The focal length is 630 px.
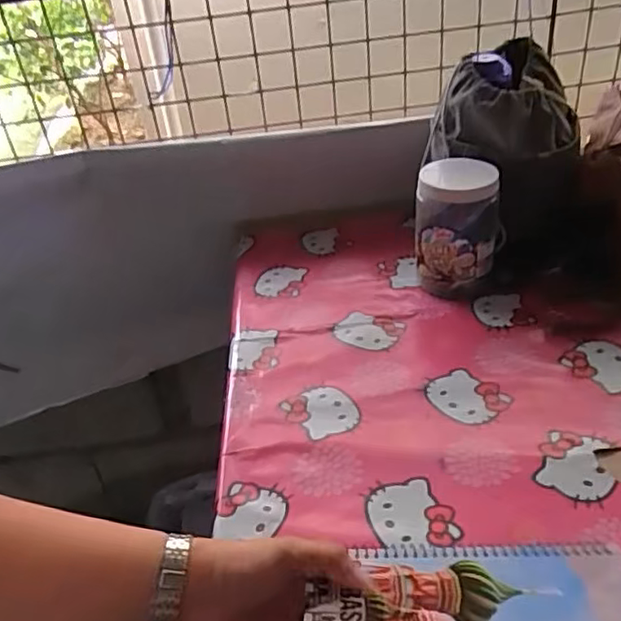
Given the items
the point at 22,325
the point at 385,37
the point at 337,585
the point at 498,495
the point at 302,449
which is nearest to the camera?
the point at 337,585

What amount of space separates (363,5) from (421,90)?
15.5cm

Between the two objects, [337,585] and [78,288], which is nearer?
[337,585]

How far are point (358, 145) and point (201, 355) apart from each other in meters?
0.467

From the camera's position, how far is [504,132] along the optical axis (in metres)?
0.769

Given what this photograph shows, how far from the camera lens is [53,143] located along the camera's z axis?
94.6cm

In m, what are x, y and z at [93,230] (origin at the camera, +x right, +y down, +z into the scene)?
(-0.355, -0.131, 1.027)

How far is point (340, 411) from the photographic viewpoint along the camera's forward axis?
67.7 centimetres

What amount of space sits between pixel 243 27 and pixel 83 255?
1.472ft

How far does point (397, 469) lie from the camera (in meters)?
0.608

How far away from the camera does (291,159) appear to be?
3.172ft

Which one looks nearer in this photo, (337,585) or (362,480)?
(337,585)

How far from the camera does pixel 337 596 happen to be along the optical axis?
39.0 cm

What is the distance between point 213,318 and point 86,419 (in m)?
0.303

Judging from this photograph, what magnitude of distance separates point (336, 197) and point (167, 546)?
70.1cm

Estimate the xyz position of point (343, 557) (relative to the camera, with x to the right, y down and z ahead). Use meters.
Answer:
(0.021, 0.154, 0.391)

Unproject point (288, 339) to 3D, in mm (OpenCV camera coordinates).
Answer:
(-28, 36, 783)

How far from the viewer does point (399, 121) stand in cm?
95.5

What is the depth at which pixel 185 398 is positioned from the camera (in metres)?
1.168

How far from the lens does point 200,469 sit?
47.27 inches

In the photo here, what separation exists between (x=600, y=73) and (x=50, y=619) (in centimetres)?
100.9

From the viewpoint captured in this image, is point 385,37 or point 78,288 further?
point 78,288

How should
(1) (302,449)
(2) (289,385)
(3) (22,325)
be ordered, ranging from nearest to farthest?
(1) (302,449), (2) (289,385), (3) (22,325)
